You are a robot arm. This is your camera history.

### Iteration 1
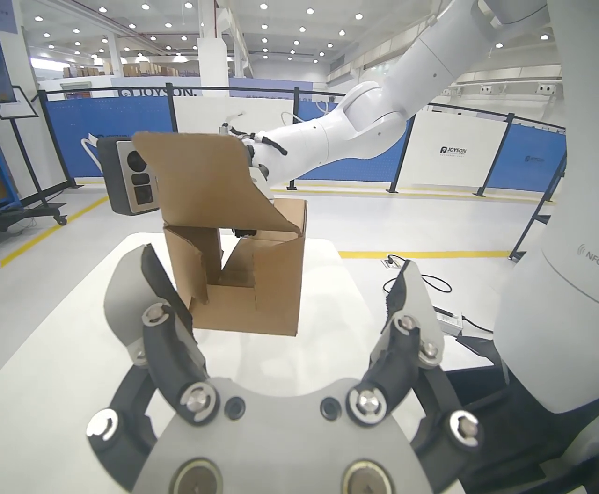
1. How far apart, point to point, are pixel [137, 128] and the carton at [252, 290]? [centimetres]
approximately 341.0 centimeters
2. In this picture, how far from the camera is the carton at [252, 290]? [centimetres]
approximately 13.5 centimeters
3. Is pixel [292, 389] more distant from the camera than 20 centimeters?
yes

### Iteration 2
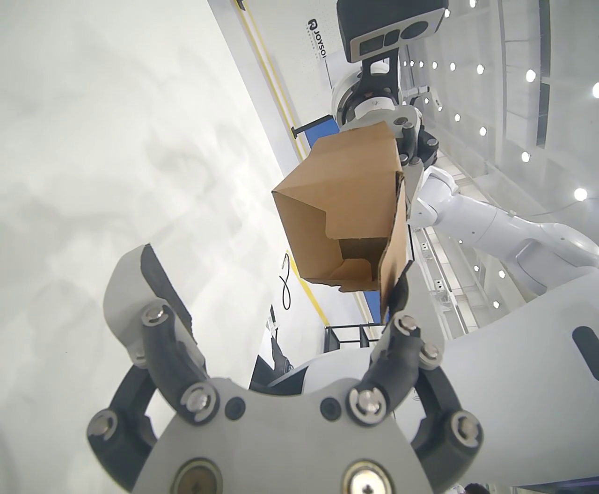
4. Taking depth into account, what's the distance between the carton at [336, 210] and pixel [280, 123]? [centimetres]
approximately 282.9 centimeters
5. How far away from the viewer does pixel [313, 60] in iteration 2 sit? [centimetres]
approximately 238.4 centimeters
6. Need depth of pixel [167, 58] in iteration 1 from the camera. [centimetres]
approximately 430.3 centimeters
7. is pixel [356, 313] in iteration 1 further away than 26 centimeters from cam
yes
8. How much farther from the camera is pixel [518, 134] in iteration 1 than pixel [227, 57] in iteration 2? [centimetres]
234.4 centimeters
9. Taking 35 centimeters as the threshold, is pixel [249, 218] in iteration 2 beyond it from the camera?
yes
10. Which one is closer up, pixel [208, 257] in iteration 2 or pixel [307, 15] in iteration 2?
pixel [208, 257] in iteration 2
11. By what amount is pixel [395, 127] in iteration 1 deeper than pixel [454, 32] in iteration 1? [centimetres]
approximately 10.2 centimeters
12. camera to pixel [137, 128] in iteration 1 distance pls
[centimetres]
approximately 261.5 centimeters
